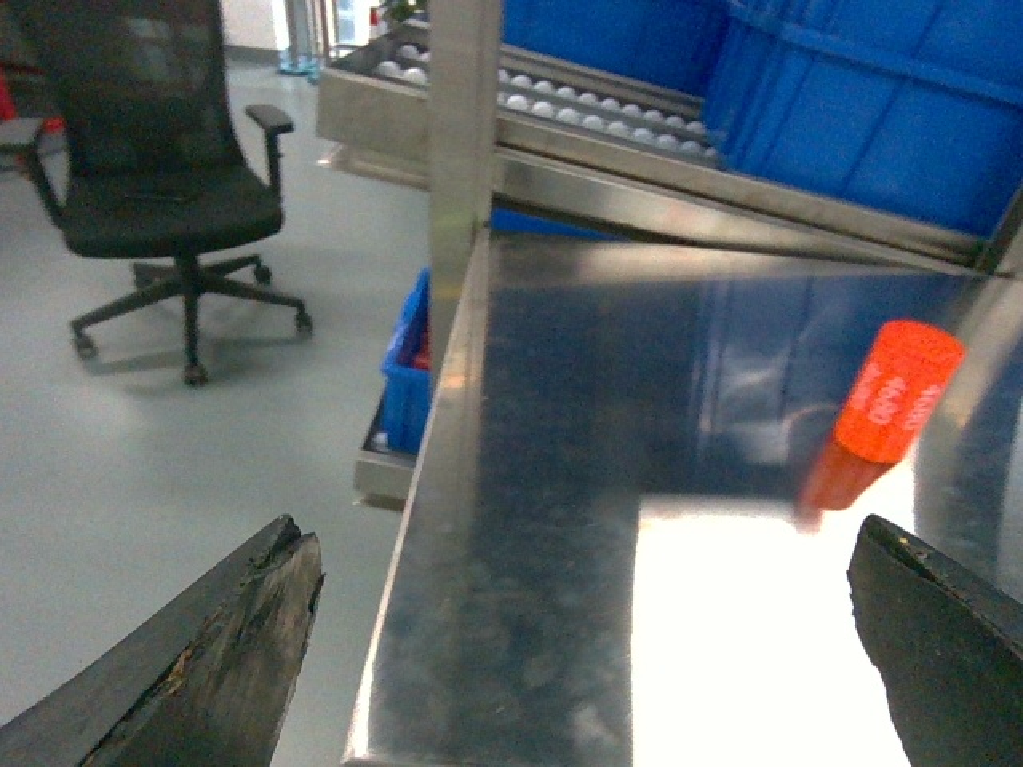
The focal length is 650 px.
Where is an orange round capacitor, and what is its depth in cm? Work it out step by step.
Position in the image: (915, 358)
Edges: (865, 457), (931, 326)
Span in the image = sqrt((931 - 865)**2 + (457 - 326)**2) = 147 px
True span ~ 9.2 cm
Distance = focal length * true span / span in the image = 650 * 9.2 / 147 = 40.7 cm
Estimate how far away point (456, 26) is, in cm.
58.0
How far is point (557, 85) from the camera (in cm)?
105.1
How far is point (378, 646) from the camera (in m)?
0.286
